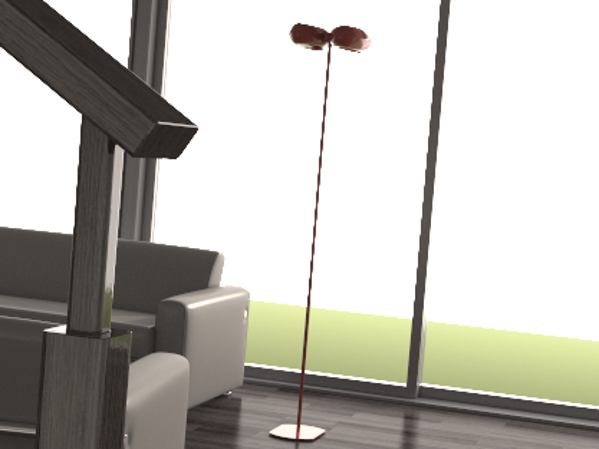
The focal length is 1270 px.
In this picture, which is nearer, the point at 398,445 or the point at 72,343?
the point at 72,343

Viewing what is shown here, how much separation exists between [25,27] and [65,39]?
25 millimetres

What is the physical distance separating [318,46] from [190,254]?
1.36 metres

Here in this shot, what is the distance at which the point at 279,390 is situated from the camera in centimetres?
659

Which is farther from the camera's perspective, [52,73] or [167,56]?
[167,56]

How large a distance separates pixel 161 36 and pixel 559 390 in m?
2.99

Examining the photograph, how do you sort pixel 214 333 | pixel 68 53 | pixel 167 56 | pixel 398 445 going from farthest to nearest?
1. pixel 167 56
2. pixel 214 333
3. pixel 398 445
4. pixel 68 53

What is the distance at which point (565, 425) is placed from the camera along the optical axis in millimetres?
6224

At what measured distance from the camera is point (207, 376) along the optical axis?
235 inches

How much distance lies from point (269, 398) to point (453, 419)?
0.93 metres

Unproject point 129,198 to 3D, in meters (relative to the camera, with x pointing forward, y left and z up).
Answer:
(6.94, 0.91, 0.14)

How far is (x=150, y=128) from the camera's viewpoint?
778 mm

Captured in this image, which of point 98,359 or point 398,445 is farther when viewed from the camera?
point 398,445

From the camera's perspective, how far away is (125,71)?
844mm

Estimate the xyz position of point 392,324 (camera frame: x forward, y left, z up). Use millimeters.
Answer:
(9499, -701, -753)

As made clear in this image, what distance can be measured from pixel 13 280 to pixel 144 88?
5939 mm

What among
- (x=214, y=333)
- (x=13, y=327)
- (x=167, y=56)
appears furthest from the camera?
(x=167, y=56)

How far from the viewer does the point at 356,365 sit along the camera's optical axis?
7.57 meters

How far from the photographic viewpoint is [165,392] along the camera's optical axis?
3957 millimetres

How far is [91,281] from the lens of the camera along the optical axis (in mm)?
822

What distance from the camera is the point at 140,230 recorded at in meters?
6.97

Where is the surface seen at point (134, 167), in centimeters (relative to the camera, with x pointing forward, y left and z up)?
(692, 89, 31)

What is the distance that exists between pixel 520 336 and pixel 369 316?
3.97 ft
